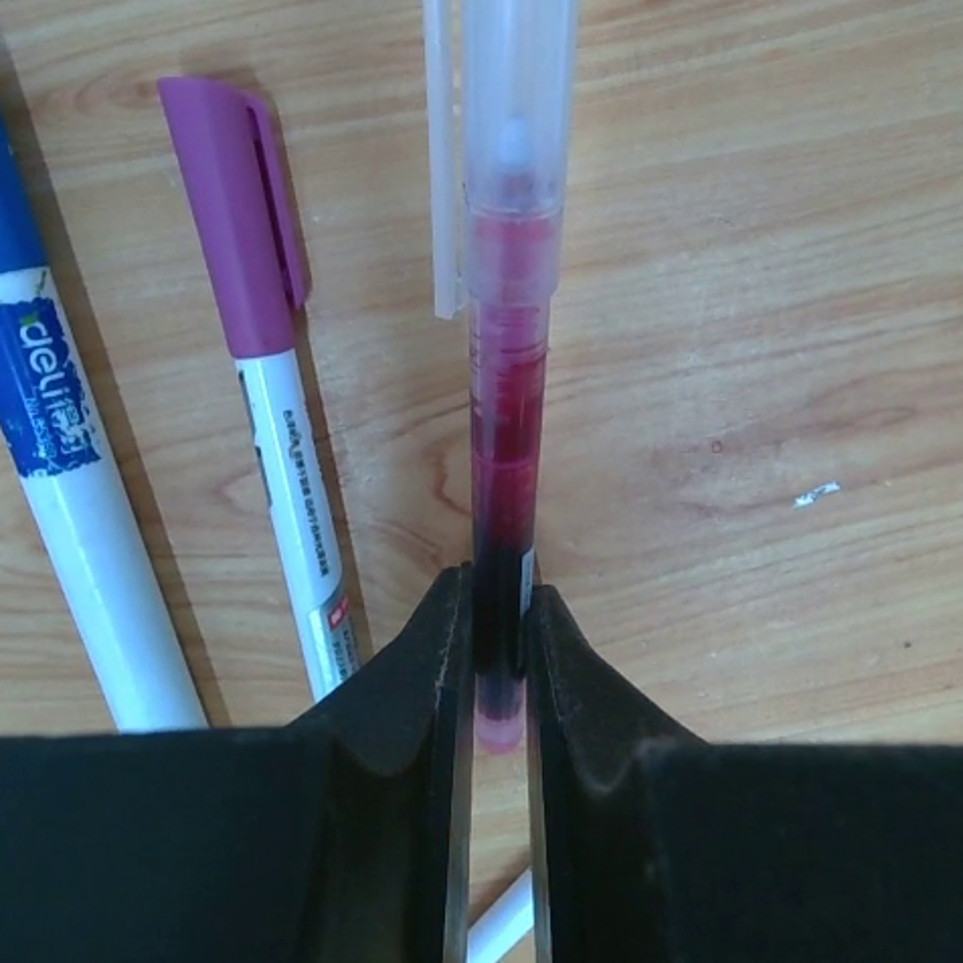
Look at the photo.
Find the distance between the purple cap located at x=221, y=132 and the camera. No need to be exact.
About 12 centimeters.
